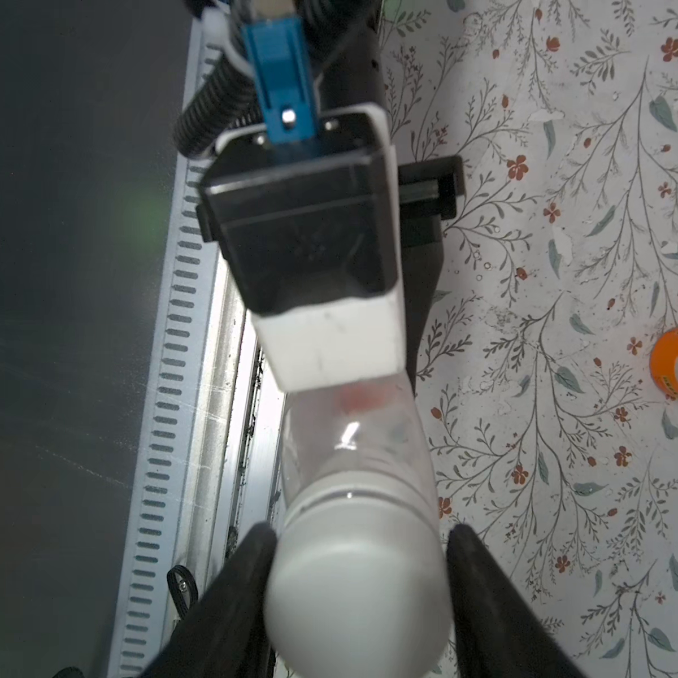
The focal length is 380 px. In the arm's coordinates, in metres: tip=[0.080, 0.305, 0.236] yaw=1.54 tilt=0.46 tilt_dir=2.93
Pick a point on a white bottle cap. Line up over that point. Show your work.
White bottle cap: at (355, 588)
Where the gripper would land: (364, 548)
Gap right in the picture ≈ -0.004 m
Gap up in the picture ≈ 0.005 m, ignoring height (the point only appears below the landing spot because of the viewpoint)
Picture right, in the arm's axes = (cos(yaw), sin(yaw)) = (cos(1.54), sin(1.54)) = (0.031, 1.000)
Picture up, in the arm's axes = (-sin(yaw), cos(yaw)) = (-1.000, 0.031)
Move = gap right · picture right + gap up · picture up = -0.004 · (0.031, 1.000) + 0.005 · (-1.000, 0.031) = (-0.005, -0.004) m
Goal = tip + move = (0.080, 0.305) + (-0.005, -0.004) = (0.075, 0.301) m
Distance to move = √((-0.005)² + (-0.004)²) = 0.006 m
Lined up before the move (within 0.02 m)? 0.006 < 0.02, so yes
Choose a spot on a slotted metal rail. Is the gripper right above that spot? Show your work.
Slotted metal rail: at (166, 412)
Where the gripper would land: (364, 548)
Gap right in the picture ≈ -0.143 m
Gap up in the picture ≈ -0.013 m, ignoring height (the point only appears above the landing spot because of the viewpoint)
Picture right, in the arm's axes = (cos(yaw), sin(yaw)) = (cos(1.54), sin(1.54)) = (0.031, 1.000)
Picture up, in the arm's axes = (-sin(yaw), cos(yaw)) = (-1.000, 0.031)
Move = gap right · picture right + gap up · picture up = -0.143 · (0.031, 1.000) + (-0.013) · (-1.000, 0.031) = (0.009, -0.143) m
Goal = tip + move = (0.080, 0.305) + (0.009, -0.143) = (0.089, 0.162) m
Distance to move = √(0.009² + (-0.143)²) = 0.143 m
Lined up (within 0.02 m)? 0.143 ≥ 0.02, so no
